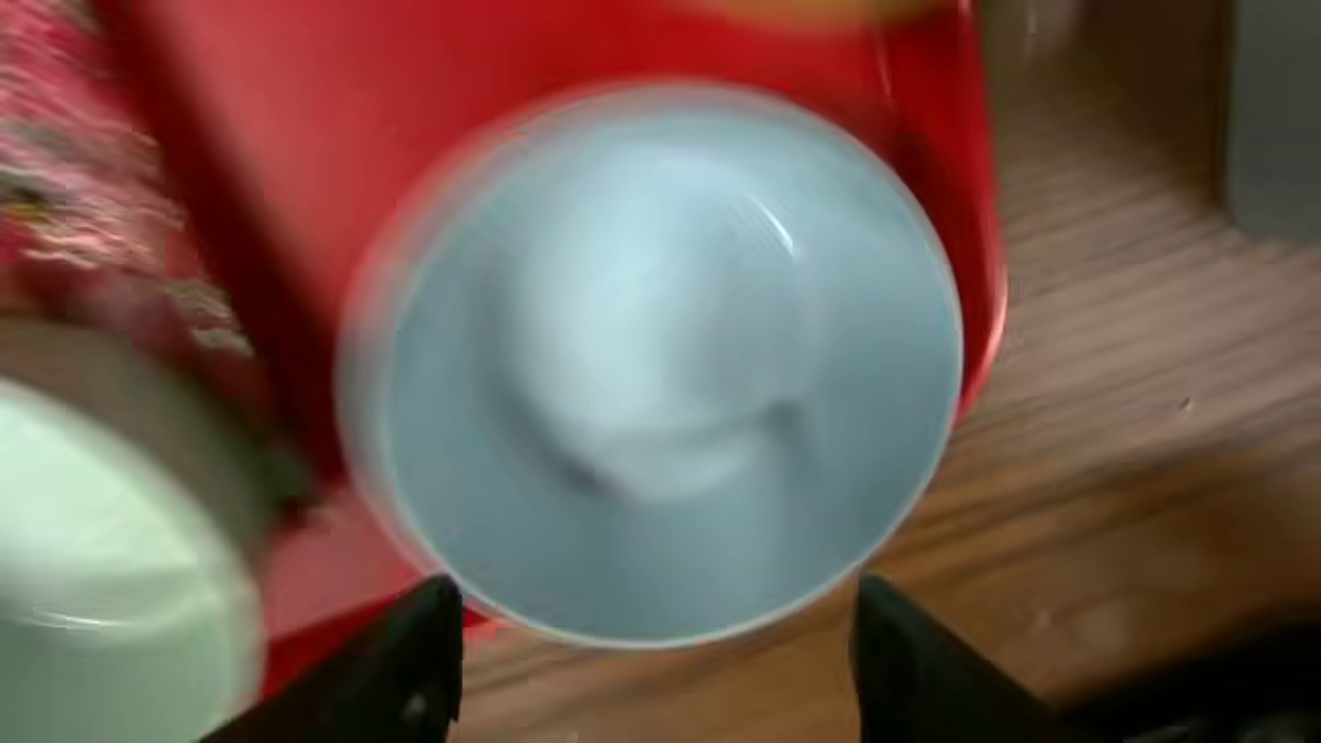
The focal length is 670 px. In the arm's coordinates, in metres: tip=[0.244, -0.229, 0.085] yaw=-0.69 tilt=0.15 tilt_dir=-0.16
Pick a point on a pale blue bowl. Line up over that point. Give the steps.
Pale blue bowl: at (651, 360)
Spot straight below the gripper: (614, 376)
Gap right in the image ≈ 0.009 m
Gap up in the image ≈ 0.005 m
Image right, in the arm's axes = (cos(yaw), sin(yaw)) = (cos(-0.69), sin(-0.69)) = (0.771, -0.637)
Image up, in the arm's axes = (-sin(yaw), cos(yaw)) = (0.637, 0.771)
Move = gap right × image right + gap up × image up = 0.009 × (0.771, -0.637) + 0.005 × (0.637, 0.771) = (0.010, -0.002) m
Goal = tip + move = (0.244, -0.229) + (0.010, -0.002) = (0.254, -0.231) m
Length of the move = √(0.010² + (-0.002)²) = 0.010 m
Already lined up (within 0.02 m)? 0.010 < 0.02, so yes
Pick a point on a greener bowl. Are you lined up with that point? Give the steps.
Greener bowl: at (83, 539)
Spot straight below the gripper: (614, 376)
Gap right in the image ≈ -0.139 m
Gap up in the image ≈ -0.039 m
Image right, in the arm's axes = (cos(yaw), sin(yaw)) = (cos(-0.69), sin(-0.69)) = (0.771, -0.637)
Image up, in the arm's axes = (-sin(yaw), cos(yaw)) = (0.637, 0.771)
Move = gap right × image right + gap up × image up = -0.139 × (0.771, -0.637) + (-0.039) × (0.637, 0.771) = (-0.132, 0.058) m
Goal = tip + move = (0.244, -0.229) + (-0.132, 0.058) = (0.112, -0.171) m
Length of the move = √((-0.132)² + 0.058²) = 0.144 m
Lined up (within 0.02 m)? 0.144 ≥ 0.02, so no
